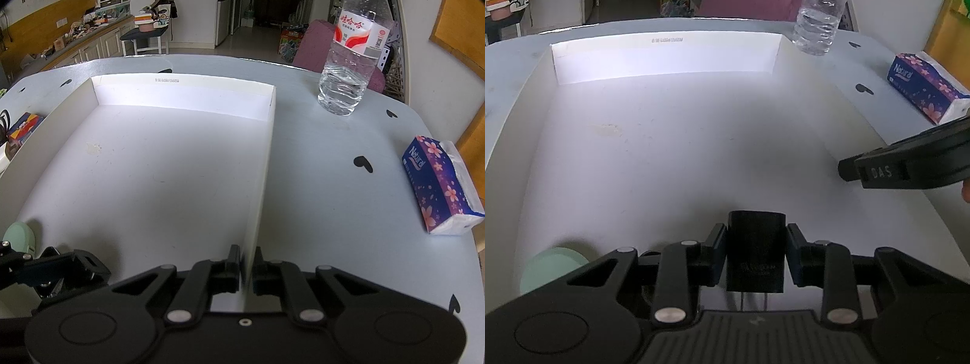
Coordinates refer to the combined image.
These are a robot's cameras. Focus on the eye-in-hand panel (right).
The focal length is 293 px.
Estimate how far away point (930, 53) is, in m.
0.45
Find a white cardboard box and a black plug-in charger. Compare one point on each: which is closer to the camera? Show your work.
White cardboard box: at (663, 61), depth ~ 28.8 cm
Black plug-in charger: at (756, 253), depth ~ 13.6 cm
Comparison: 13.6 < 28.8
Answer: black plug-in charger
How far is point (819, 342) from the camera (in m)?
0.05
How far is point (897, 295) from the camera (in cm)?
6.6
